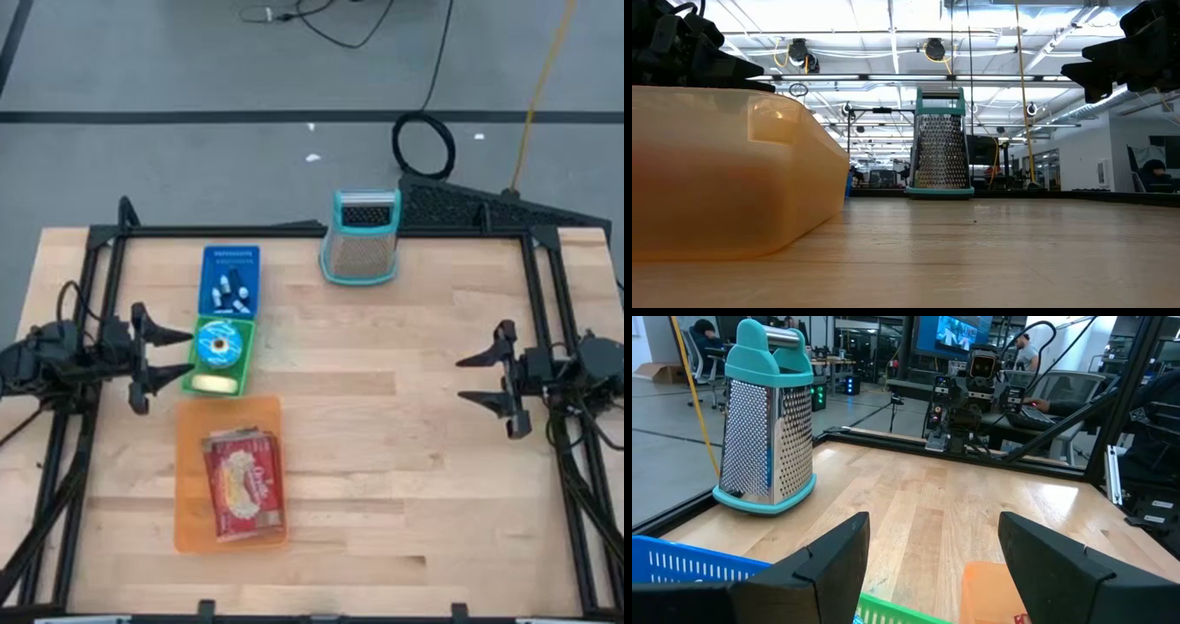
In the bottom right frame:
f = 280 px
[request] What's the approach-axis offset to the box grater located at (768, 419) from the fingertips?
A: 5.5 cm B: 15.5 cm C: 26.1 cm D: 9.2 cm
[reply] C: 26.1 cm
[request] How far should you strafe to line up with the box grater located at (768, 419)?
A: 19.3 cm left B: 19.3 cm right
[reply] A: 19.3 cm left
